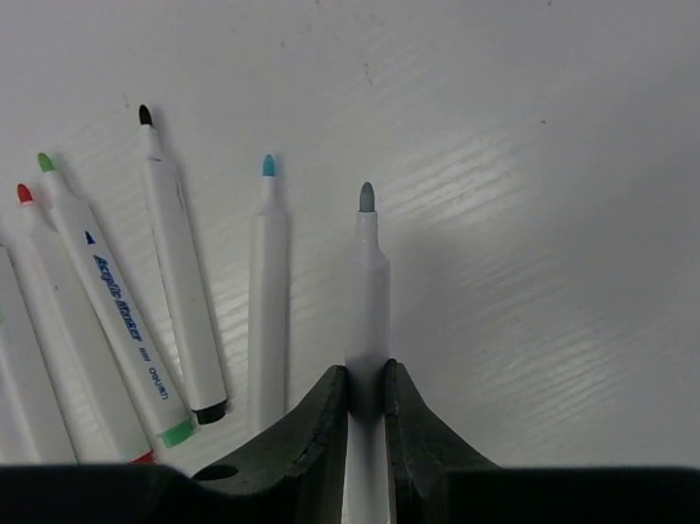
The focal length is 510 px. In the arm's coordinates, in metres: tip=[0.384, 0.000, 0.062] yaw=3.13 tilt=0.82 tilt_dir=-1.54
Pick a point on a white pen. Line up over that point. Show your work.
White pen: at (204, 384)
Spot straight below the gripper: (367, 377)
Gap right in the picture ≈ -0.063 m
Gap up in the picture ≈ -0.009 m
Picture right, in the arm's axes = (cos(yaw), sin(yaw)) = (cos(3.13), sin(3.13)) = (-1.000, 0.012)
Picture up, in the arm's axes = (-sin(yaw), cos(yaw)) = (-0.012, -1.000)
Move = gap right × picture right + gap up × picture up = -0.063 × (-1.000, 0.012) + (-0.009) × (-0.012, -1.000) = (0.063, 0.008) m
Target = tip + move = (0.384, 0.000) + (0.063, 0.008) = (0.447, 0.008) m
Length of the move = √(0.063² + 0.008²) = 0.064 m
Lined up before the move (within 0.02 m)? 0.064 ≥ 0.02, so no
